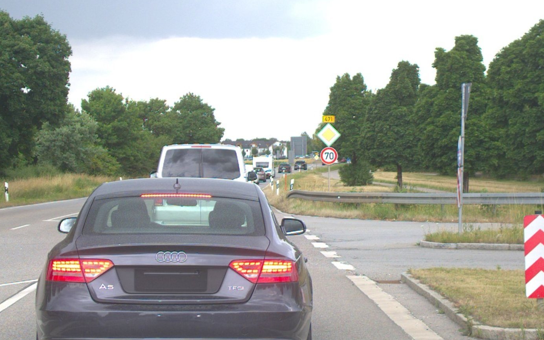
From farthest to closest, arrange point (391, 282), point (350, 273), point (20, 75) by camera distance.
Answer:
point (20, 75) → point (350, 273) → point (391, 282)

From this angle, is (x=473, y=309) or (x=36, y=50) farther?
(x=36, y=50)

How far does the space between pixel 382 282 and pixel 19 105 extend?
55831 mm

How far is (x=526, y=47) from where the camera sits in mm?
66876

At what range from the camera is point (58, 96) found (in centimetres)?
7161

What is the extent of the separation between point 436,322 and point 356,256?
32.5 feet

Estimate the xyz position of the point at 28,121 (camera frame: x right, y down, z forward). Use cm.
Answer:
(-1297, -254, 7134)

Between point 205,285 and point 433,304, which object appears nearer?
point 205,285

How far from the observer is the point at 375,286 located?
1687cm

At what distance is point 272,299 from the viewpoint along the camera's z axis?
26.5 feet

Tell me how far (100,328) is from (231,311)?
795 millimetres

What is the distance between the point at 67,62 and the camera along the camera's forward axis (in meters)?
72.0

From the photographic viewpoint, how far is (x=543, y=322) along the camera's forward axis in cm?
1184

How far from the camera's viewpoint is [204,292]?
8.08 m

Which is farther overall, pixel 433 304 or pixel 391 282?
pixel 391 282

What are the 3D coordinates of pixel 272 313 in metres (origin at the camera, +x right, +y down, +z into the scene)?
(0.00, 0.86, 8.10)

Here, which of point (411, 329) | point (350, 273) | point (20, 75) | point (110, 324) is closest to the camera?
point (110, 324)

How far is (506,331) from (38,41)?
2415 inches

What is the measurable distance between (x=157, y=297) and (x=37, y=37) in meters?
64.5

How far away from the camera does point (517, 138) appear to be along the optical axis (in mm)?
67708

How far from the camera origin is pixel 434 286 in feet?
52.1

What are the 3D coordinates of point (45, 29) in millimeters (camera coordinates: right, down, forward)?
(-12260, -7556, 72453)

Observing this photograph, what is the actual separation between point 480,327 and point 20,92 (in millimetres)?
59609
